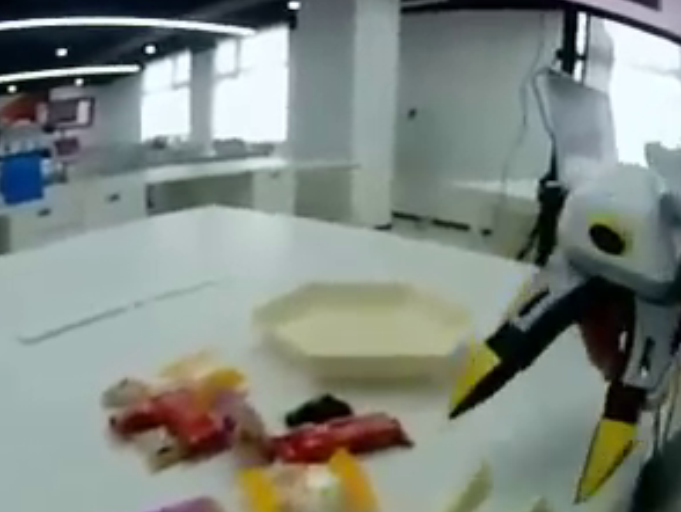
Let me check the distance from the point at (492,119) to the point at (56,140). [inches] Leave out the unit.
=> 176.7
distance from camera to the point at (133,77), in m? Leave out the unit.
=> 6.359
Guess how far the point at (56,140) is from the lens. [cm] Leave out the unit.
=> 460.6
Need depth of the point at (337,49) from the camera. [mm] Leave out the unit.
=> 4392
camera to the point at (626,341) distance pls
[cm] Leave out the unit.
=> 25.8
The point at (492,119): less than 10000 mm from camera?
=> yes
